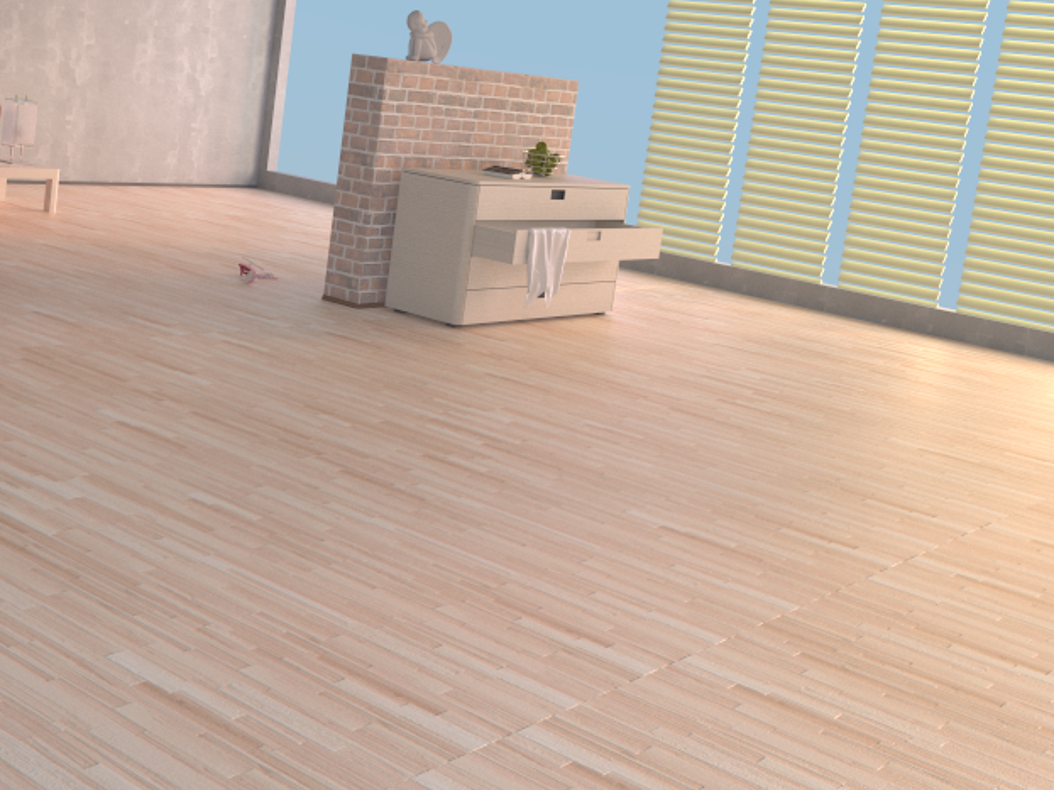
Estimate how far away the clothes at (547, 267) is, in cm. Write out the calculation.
Endpoints: (548, 229), (544, 306)
Physical size ≈ 31.9 cm
Size in the image = √((548 - 544)² + (306 - 229)²) = 77 px
Focal length ≈ 1500 px
Distance = focal length · physical size / size in the image = 1500 · 31.9 / 77 = 621.4 cm
